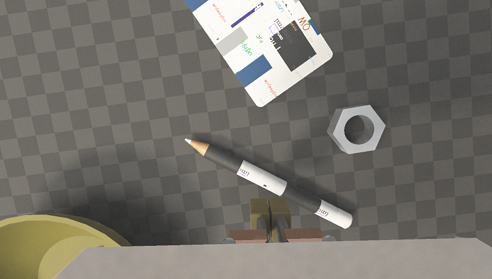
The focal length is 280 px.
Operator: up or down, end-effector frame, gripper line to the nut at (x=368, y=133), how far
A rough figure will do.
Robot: Approximately 38 millimetres up.
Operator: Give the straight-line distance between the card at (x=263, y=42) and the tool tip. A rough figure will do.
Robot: About 96 millimetres straight-line.
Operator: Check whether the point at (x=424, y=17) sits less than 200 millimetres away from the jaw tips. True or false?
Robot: True
